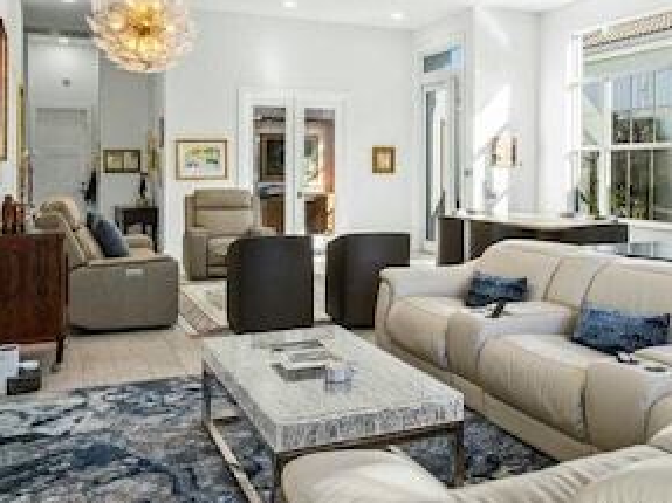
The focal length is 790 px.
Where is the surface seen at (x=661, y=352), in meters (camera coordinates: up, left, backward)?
(-0.39, -1.26, -2.97)

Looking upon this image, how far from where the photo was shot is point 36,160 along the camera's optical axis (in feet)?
42.0

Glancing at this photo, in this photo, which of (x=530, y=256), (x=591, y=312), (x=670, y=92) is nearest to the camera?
(x=591, y=312)

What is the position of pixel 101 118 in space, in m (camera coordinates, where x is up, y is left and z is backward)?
(1.98, 3.36, -12.08)

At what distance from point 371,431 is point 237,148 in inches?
315

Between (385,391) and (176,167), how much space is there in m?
7.66

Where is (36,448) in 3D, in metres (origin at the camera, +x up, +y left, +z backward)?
(-0.86, 1.31, -3.84)

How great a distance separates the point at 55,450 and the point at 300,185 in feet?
24.0

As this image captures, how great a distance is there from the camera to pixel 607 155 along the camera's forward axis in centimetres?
875

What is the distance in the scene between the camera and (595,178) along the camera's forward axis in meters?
8.96

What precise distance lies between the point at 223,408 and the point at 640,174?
580 cm

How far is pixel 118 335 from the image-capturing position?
249 inches

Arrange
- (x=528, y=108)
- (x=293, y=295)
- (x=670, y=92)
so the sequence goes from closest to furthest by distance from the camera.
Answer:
(x=293, y=295)
(x=670, y=92)
(x=528, y=108)

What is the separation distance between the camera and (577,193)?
9196mm

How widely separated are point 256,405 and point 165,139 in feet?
25.6

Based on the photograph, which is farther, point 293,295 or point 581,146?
point 581,146

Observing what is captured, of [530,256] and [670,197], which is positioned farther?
[670,197]

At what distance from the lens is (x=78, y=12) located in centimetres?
1084

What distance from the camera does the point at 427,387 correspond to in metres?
3.07

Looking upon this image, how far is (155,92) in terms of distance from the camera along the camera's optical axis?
11451 millimetres

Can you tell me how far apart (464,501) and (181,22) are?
5591 mm

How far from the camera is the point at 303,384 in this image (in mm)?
3195

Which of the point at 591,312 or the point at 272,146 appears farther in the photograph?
the point at 272,146
